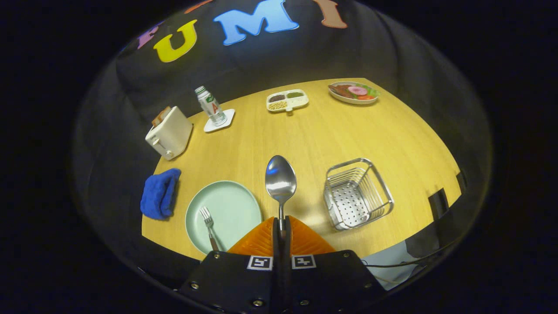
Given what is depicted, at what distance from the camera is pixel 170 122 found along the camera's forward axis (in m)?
0.39

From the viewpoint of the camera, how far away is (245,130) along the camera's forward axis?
47.5cm

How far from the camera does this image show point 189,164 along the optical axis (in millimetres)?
421

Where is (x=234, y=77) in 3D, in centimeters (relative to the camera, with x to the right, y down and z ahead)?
(-24.7, -48.1, 56.6)

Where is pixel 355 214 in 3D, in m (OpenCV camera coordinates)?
(0.142, 0.124, 0.229)

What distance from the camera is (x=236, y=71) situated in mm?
532

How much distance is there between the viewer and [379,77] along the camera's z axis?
557 millimetres

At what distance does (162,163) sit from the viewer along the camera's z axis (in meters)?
0.47

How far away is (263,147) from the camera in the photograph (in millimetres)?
399

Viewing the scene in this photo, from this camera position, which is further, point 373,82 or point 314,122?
point 373,82

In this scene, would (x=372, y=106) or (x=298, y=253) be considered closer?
(x=298, y=253)

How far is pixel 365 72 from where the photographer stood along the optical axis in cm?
55.4

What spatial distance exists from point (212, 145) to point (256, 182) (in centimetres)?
26.2

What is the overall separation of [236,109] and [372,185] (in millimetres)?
639

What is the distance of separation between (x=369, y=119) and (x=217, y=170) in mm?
513

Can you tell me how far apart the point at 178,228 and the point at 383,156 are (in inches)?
23.90

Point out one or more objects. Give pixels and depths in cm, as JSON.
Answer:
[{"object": "table", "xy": [314, 131], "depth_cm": 40.0}, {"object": "spoon", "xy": [280, 176], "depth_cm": 16.2}]

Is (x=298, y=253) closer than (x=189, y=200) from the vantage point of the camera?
Yes
